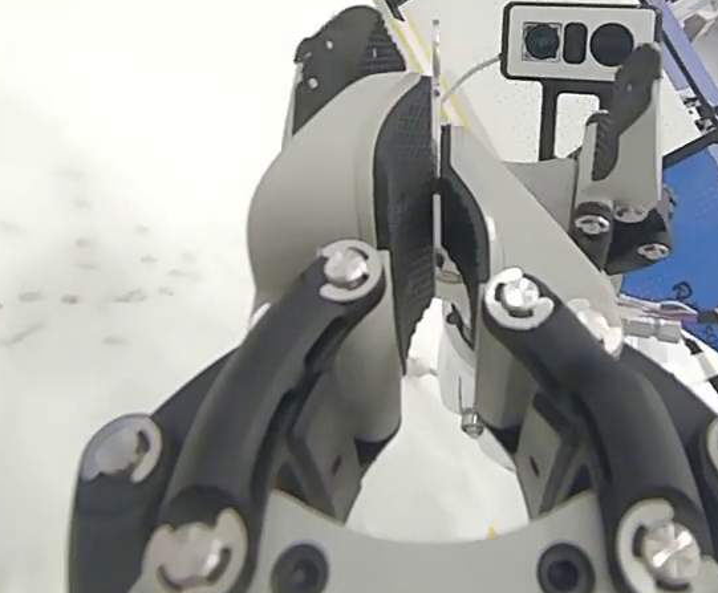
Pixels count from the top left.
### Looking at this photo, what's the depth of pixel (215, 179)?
34.3 cm

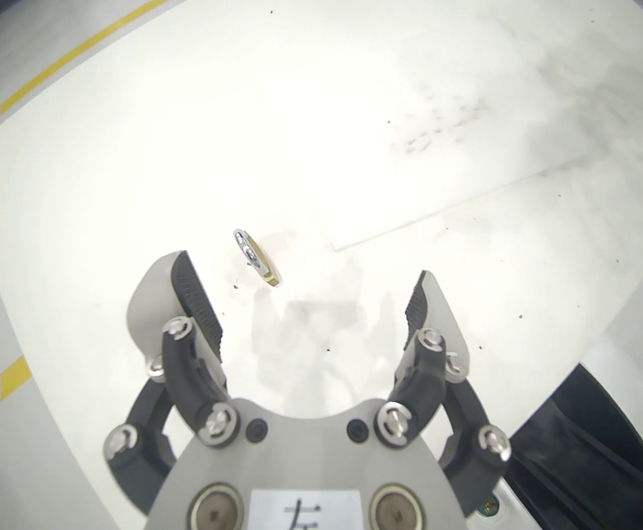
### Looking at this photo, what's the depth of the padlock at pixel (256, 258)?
16.3 cm

